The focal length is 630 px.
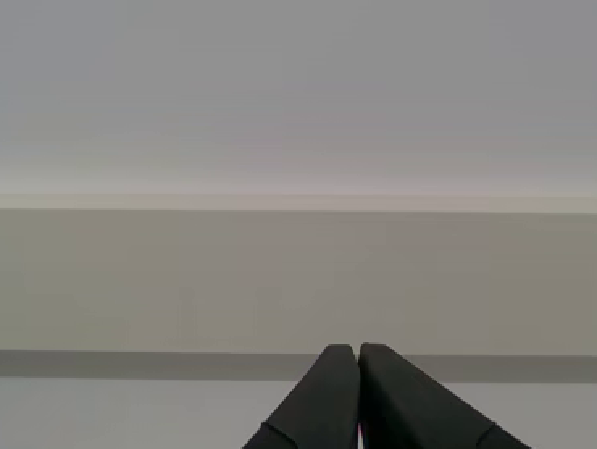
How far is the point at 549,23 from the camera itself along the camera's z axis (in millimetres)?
441

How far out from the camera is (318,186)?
1.544ft

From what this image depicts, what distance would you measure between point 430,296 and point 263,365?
0.142 meters

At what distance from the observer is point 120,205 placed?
17.71 inches

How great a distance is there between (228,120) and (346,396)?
398mm

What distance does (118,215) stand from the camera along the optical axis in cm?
44.6

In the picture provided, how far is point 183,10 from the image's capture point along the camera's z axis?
1.451 feet

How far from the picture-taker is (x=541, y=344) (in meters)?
0.464

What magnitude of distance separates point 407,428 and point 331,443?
11 mm

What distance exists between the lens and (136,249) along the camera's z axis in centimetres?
45.3

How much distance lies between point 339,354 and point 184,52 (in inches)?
15.41

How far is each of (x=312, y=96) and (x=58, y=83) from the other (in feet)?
0.600

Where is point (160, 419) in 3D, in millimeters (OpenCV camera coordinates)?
(-114, 161, 509)

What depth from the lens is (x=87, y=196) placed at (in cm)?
46.8

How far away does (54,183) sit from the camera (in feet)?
1.553

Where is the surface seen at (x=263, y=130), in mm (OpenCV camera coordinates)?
(-25, -68, 462)

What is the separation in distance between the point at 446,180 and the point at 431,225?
4.5cm

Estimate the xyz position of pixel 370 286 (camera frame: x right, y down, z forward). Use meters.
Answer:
(0.052, 0.045, 0.456)
